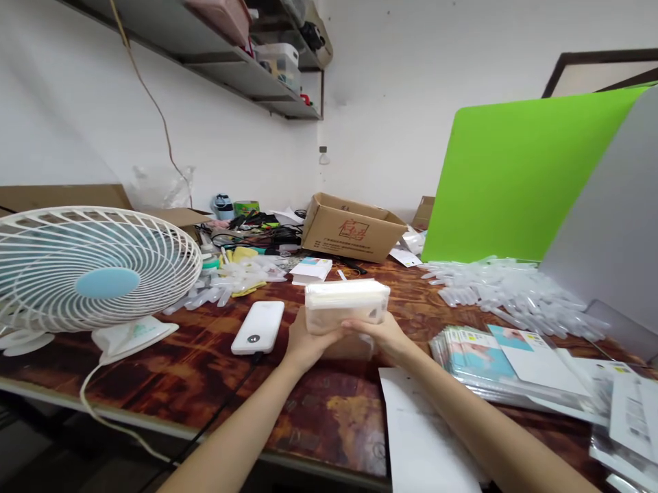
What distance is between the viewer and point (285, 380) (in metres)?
0.28

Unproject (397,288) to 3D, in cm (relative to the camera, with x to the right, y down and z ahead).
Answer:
(19.5, 15.9, 60.5)

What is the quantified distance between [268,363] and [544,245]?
0.84 m

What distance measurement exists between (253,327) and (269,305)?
0.252ft

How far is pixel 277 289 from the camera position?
0.60m

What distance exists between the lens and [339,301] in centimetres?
30.6

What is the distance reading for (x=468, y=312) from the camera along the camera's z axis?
1.662 ft

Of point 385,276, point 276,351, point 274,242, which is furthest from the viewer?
point 274,242

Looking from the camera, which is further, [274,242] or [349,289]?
[274,242]

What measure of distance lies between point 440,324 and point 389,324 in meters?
0.20

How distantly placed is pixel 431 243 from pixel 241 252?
64.2 centimetres

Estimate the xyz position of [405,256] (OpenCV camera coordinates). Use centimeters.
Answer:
(28.0, 5.0, 78.3)

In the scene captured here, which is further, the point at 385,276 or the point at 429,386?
the point at 385,276

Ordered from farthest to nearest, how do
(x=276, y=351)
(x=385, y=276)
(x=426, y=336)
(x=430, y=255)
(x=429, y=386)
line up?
(x=430, y=255) → (x=385, y=276) → (x=426, y=336) → (x=276, y=351) → (x=429, y=386)

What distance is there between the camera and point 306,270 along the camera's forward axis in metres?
0.64

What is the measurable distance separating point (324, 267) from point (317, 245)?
4.03 inches

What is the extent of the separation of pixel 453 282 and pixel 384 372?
426 millimetres

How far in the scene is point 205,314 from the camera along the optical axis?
48.9cm

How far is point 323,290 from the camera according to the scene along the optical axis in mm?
310

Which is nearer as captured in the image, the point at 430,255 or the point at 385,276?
the point at 385,276

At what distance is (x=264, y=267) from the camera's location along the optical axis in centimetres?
65.0

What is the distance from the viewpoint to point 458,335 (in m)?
0.38

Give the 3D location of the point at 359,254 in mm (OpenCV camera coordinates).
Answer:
(107, 38, 742)
